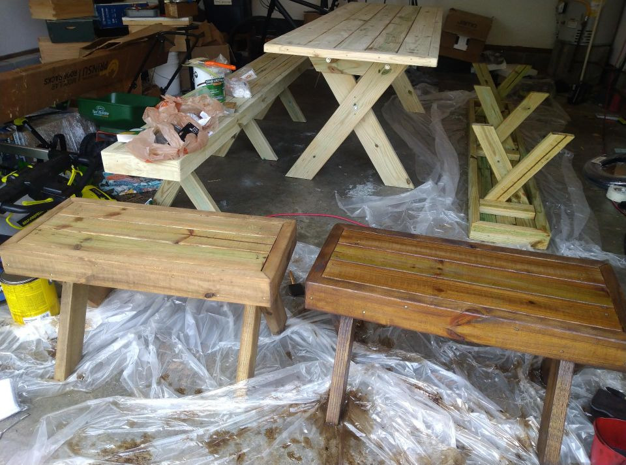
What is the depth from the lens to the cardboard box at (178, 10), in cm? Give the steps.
Opposite edges: (164, 9), (197, 9)
Actual size parallel to the image plane: about 33.8 cm
Size in the image = 197 - 164 = 33 px
Focal length: about 480 px
Depth = focal length * actual size / size in the image = 480 * 33.8 / 33 = 491.6 cm
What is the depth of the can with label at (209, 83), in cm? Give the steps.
Opposite edges: (218, 68), (218, 100)
Actual size parallel to the image plane: about 16.4 cm
Size in the image = 100 - 68 = 32 px
Depth = focal length * actual size / size in the image = 480 * 16.4 / 32 = 246.0 cm
